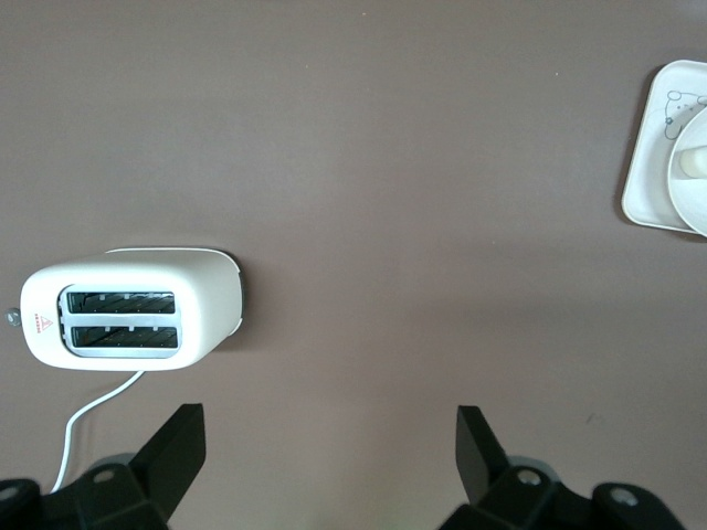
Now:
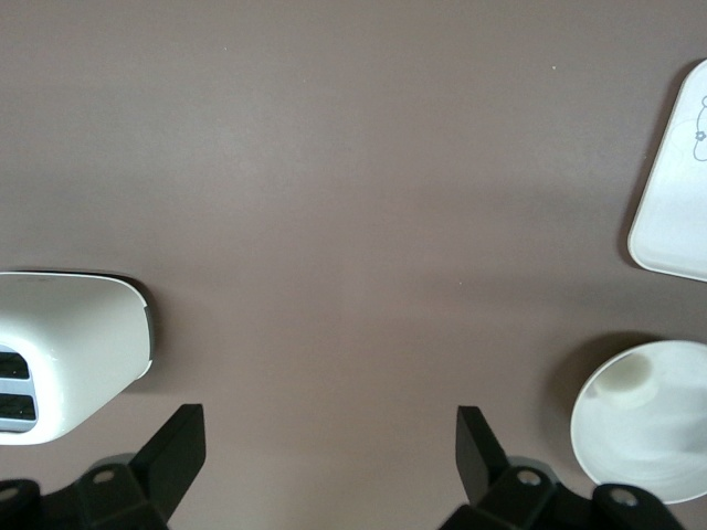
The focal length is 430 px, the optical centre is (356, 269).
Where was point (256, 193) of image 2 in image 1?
[330, 177]
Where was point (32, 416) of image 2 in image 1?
[175, 344]
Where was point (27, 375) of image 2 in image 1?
[172, 311]
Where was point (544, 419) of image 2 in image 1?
[565, 354]
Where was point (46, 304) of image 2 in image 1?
[178, 261]
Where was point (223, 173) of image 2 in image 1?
[303, 162]
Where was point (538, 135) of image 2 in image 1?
[548, 124]
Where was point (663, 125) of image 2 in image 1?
[640, 113]
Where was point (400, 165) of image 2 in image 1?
[443, 151]
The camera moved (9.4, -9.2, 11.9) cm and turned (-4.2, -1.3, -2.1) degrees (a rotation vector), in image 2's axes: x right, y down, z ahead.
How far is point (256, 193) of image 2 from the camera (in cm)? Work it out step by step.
Same point in image 1: (330, 177)
Lens distortion: small
Corrected for the turn = (330, 177) rotated by (4.2, 1.3, 2.1) degrees = (343, 143)
Disparity in x = 343 - 256 = 87 px
Pixels from centre = 343 - 356 = -13 px
Depth = (focal length · move right - pixels from centre · move ahead) / disparity = (430 · 9.4 - (-13) · 11.9) / 87 = (4042 - (-154.7)) / 87 = 4196.7 / 87 = 48.2 cm
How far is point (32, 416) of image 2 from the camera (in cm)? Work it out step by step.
Same point in image 1: (175, 344)
Lens distortion: small
Corrected for the turn = (175, 344) rotated by (4.2, 1.3, 2.1) degrees = (186, 305)
Disparity in x = 186 - 32 = 154 px
Pixels from centre = 186 - 356 = -170 px
Depth = (focal length · move right - pixels from centre · move ahead) / disparity = (430 · 9.4 - (-170) · 11.9) / 154 = (4042 - (-2023)) / 154 = 6065 / 154 = 39.4 cm
